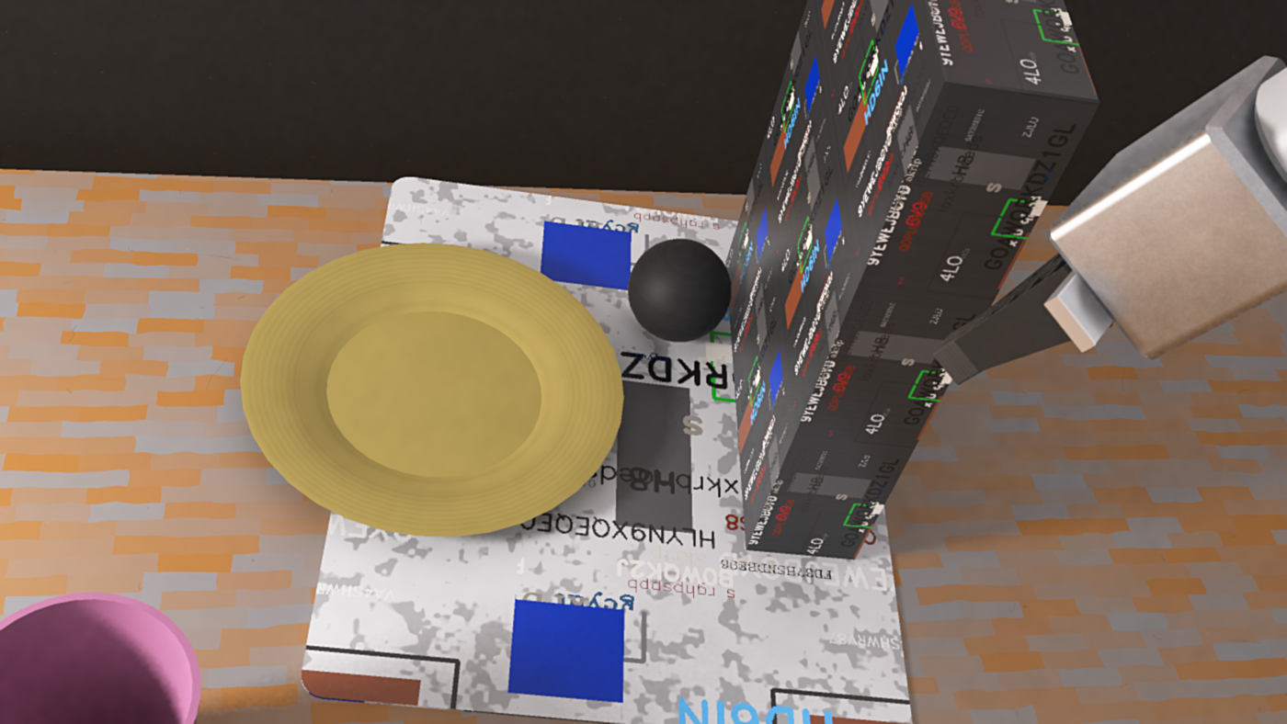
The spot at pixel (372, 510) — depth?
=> 65.0 centimetres
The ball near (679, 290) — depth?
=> 72.9 centimetres
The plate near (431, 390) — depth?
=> 71.4 centimetres
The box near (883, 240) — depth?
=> 52.5 centimetres
